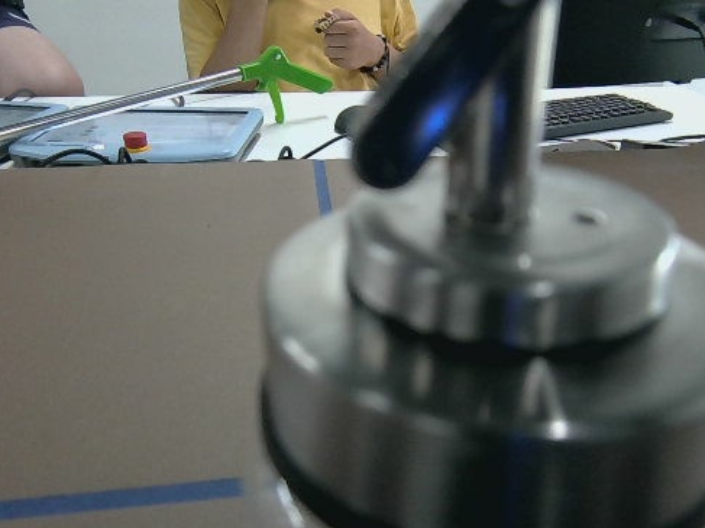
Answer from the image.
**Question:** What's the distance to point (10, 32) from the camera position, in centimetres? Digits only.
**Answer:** 141.0

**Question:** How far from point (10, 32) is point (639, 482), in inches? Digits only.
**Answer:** 60.9

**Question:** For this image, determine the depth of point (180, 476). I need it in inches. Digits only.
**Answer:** 11.0

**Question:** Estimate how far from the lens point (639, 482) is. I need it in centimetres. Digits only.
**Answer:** 18.4

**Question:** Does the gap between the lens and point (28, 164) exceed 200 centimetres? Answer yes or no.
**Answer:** No.

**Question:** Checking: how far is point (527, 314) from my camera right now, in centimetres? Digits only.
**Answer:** 18.2

